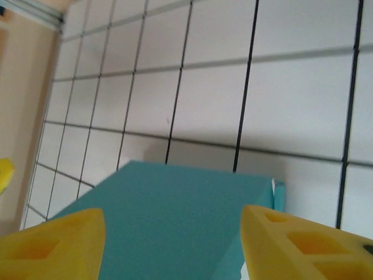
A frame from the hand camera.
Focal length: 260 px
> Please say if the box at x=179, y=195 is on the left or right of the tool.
right
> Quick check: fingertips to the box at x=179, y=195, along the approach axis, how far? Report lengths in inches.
4.8 inches
